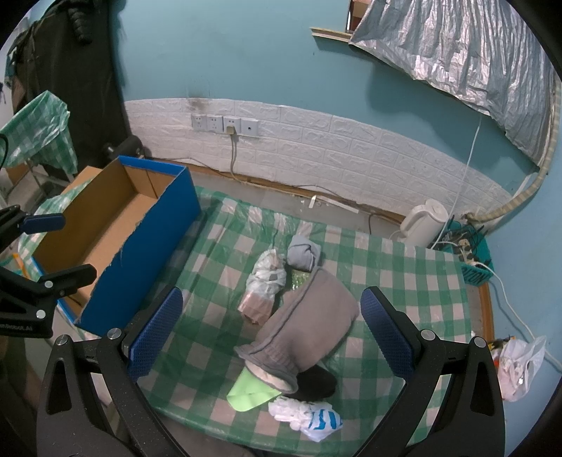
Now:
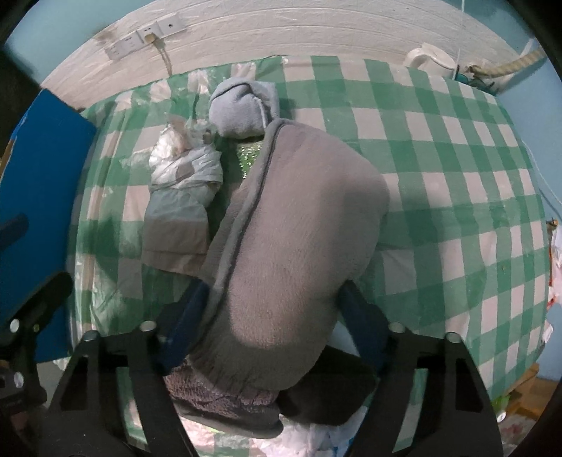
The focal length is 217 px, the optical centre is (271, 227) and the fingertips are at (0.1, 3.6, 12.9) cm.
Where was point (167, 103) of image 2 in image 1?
[258, 226]
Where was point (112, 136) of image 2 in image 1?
[219, 228]
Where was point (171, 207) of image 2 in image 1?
[262, 290]
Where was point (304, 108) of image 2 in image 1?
[329, 260]
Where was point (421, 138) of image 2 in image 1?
[385, 286]
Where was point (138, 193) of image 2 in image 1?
[232, 273]
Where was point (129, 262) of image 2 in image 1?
[217, 306]
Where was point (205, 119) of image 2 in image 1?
[284, 253]
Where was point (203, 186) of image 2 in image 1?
[277, 286]
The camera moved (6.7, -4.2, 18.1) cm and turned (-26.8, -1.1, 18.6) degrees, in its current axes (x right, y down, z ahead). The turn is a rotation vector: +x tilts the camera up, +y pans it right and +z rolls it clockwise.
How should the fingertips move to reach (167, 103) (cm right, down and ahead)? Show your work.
In image 1: (258, 226)
Lens distortion: too large to triangulate
Depth ≈ 18.7 cm
Right of the camera ≈ -11.3 cm
Down from the camera ≈ -13.4 cm
Offset = (right, down, depth) − fingertips = (-11.3, -13.4, 18.7) − (0.1, 3.6, 12.9) = (-11.4, -17.0, 5.8) cm
Between the fingers? no
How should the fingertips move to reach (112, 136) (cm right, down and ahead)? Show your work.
In image 1: (219, 228)
Lens distortion: too large to triangulate
Depth ≈ 18.3 cm
Right of the camera ≈ -18.3 cm
Down from the camera ≈ -10.5 cm
Offset = (right, down, depth) − fingertips = (-18.3, -10.5, 18.3) − (0.1, 3.6, 12.9) = (-18.4, -14.1, 5.4) cm
Between the fingers? no
